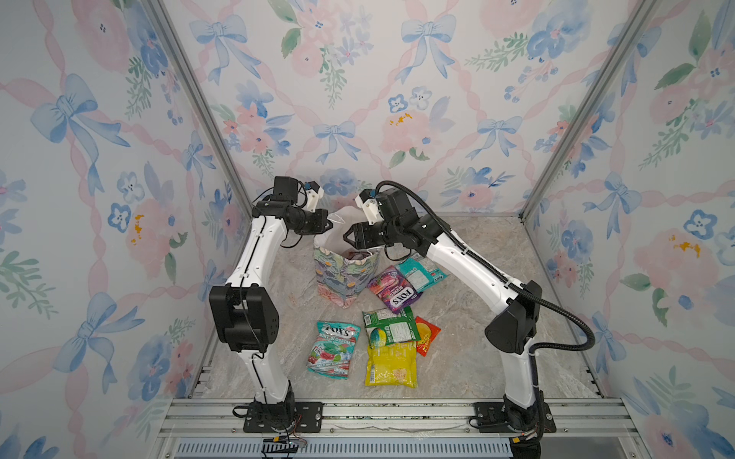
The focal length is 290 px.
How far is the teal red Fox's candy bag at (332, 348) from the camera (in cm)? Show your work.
Opposite edges: (313, 344), (351, 353)
Actual size ≈ 11.6 cm
Size in the image = sqrt((351 - 313)^2 + (353 - 344)^2) = 39 px
Distance = focal length * actual size / size in the image = 290 * 11.6 / 39 = 86.3 cm
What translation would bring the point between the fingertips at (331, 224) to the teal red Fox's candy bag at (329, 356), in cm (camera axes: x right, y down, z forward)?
0.2, 38.6, -5.2
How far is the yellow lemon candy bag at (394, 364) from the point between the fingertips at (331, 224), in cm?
45.2
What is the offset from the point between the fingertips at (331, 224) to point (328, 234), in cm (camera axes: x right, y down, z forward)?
-0.8, 3.0, -1.4
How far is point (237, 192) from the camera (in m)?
1.130
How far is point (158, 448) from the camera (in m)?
0.719
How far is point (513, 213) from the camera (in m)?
1.265
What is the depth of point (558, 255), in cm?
105.5
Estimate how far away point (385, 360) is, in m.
0.831
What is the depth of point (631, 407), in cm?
75.7
